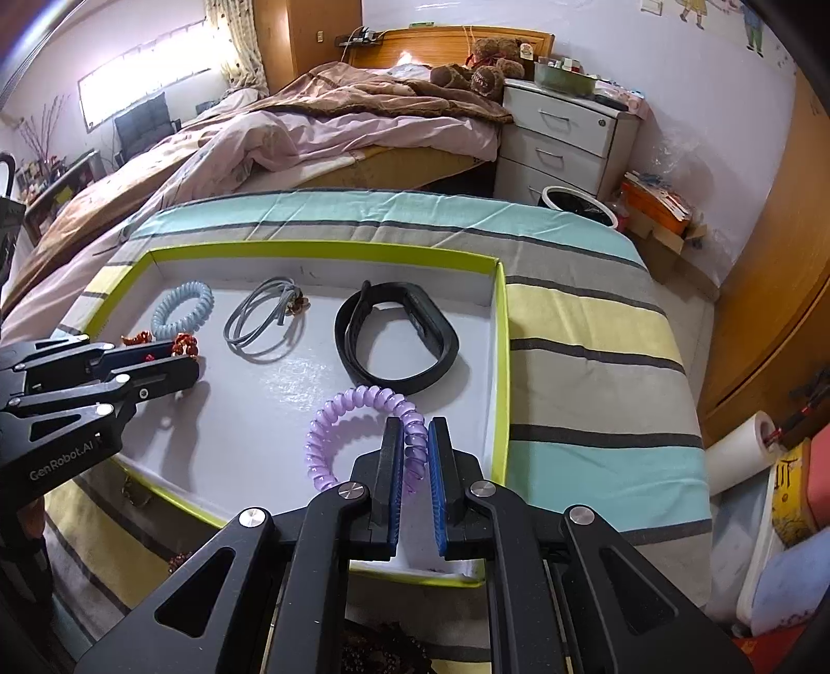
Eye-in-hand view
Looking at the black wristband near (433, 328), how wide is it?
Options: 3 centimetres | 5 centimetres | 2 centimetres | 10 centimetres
5 centimetres
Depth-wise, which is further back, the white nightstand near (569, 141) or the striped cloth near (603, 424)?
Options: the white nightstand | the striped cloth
the white nightstand
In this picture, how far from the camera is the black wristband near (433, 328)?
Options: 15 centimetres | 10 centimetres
15 centimetres
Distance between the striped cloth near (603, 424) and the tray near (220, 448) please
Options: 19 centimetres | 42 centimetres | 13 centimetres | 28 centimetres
19 centimetres
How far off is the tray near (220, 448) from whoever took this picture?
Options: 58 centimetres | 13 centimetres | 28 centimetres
13 centimetres
